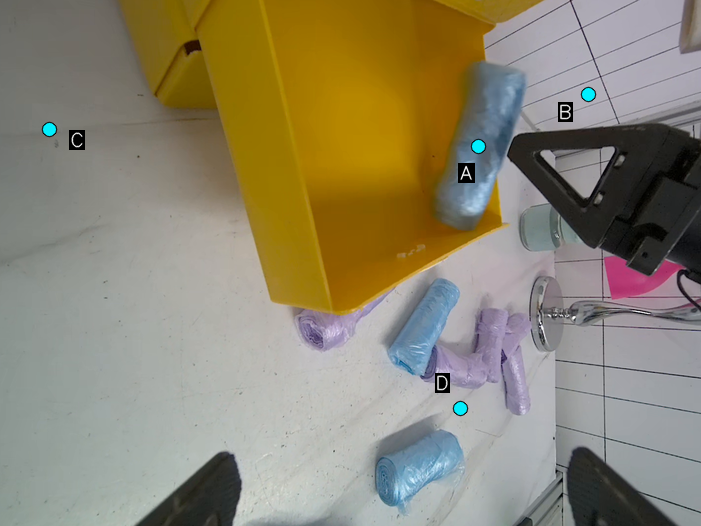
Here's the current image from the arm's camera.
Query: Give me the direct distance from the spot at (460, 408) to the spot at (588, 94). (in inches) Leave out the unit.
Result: 23.3
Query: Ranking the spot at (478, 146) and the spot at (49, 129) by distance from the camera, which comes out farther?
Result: spot at (478, 146)
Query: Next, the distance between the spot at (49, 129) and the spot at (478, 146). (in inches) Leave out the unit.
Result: 9.8
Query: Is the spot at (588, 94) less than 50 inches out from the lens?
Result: Yes
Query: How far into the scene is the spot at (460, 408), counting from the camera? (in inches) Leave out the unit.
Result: 17.0
